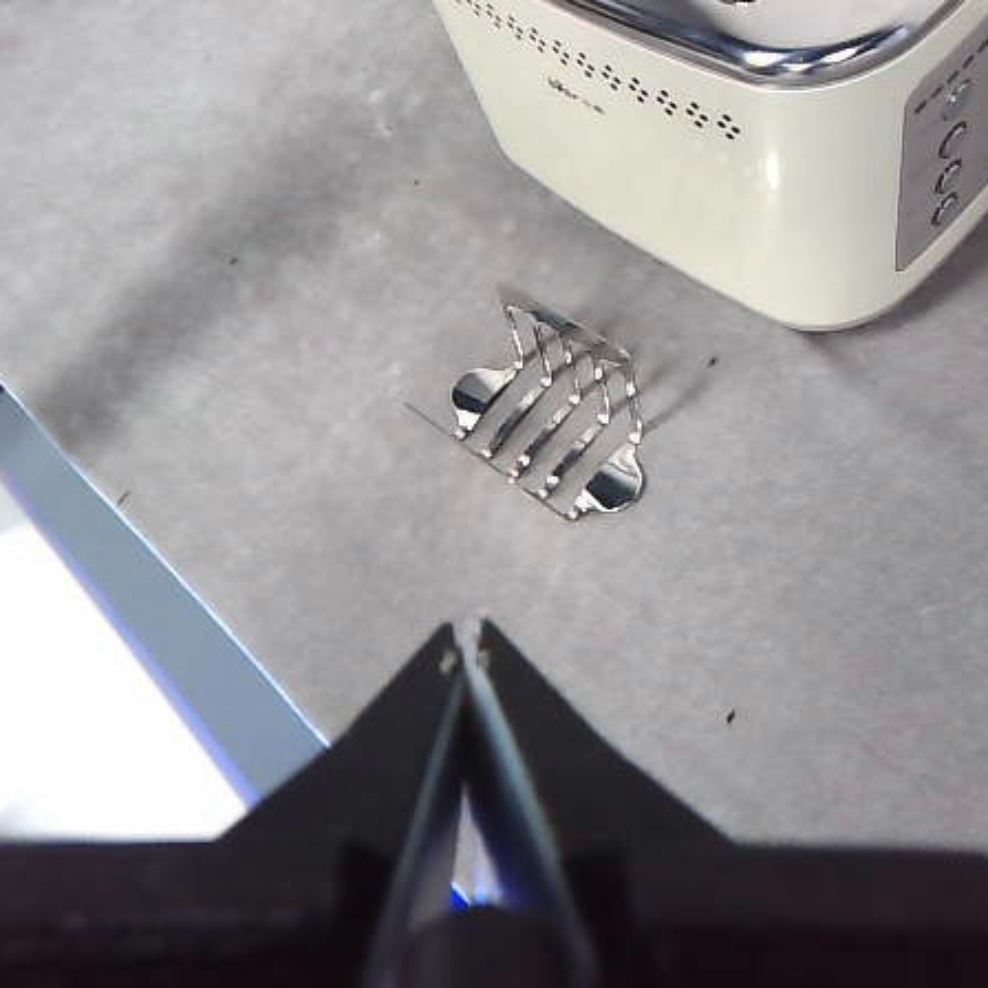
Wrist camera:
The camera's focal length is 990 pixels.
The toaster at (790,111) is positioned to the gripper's right.
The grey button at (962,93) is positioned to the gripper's right.
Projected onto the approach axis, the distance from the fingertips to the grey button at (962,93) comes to twenty-six centimetres.
